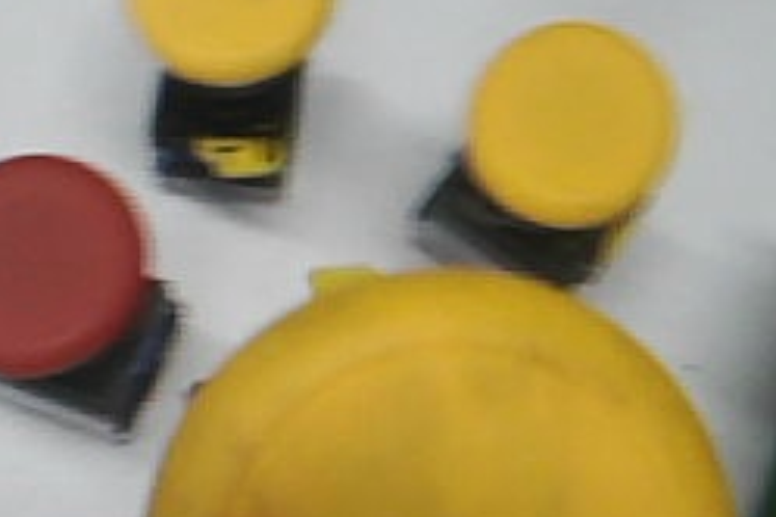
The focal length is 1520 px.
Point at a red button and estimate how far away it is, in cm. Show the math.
Pixel: (32, 275)
Edge pixels: (32, 157), (32, 378)
Apparent span = 378 − 157 = 221 px
Physical span ≈ 3.7 cm
Distance = focal length × physical span / apparent span = 1520 × 3.7 / 221 = 25.4 cm
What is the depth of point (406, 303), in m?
0.107
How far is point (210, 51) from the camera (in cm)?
26.6
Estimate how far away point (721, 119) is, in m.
0.352
